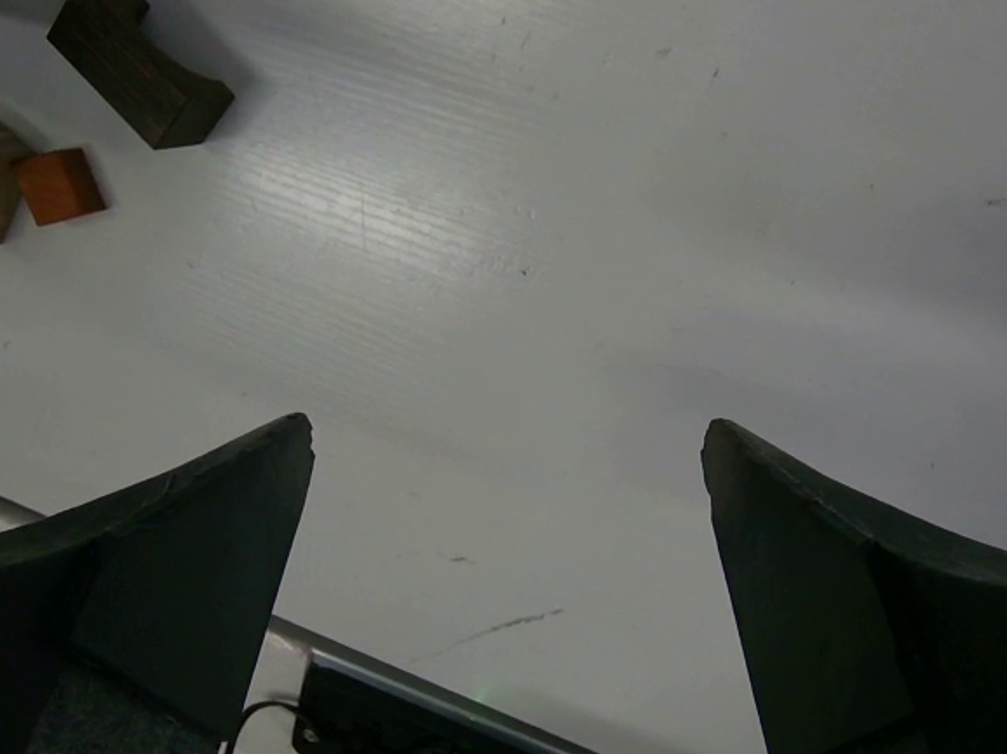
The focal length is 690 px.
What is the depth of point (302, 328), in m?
0.32
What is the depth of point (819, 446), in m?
0.28
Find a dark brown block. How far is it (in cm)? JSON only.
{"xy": [173, 105], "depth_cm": 26.5}
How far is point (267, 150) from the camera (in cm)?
29.4
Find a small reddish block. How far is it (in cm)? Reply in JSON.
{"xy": [60, 192], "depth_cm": 31.0}
